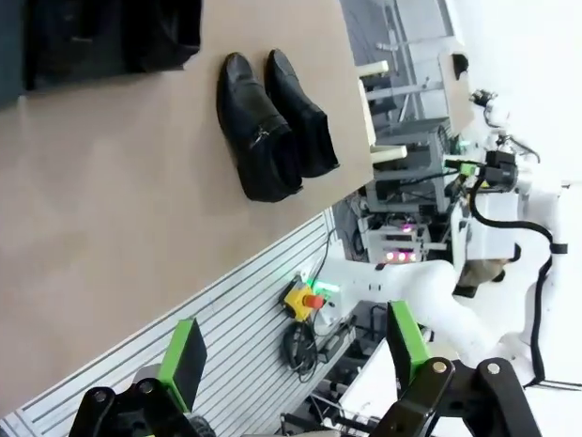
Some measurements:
Question: The spot at column 433, row 170 vs the spot at column 504, row 324: is the first one farther from the camera?
A) Yes B) No
Answer: B

Question: the spot at column 295, row 27 vs the spot at column 159, row 180, which is further away
A) the spot at column 159, row 180 B) the spot at column 295, row 27
Answer: B

Question: Estimate the camera's range to the spot at column 84, row 196.
A) 24 centimetres B) 14 centimetres C) 9 centimetres D) 39 centimetres
Answer: D

Question: I want to know how far the spot at column 375, row 327 is from the camera.
A) 156 centimetres B) 292 centimetres
Answer: B

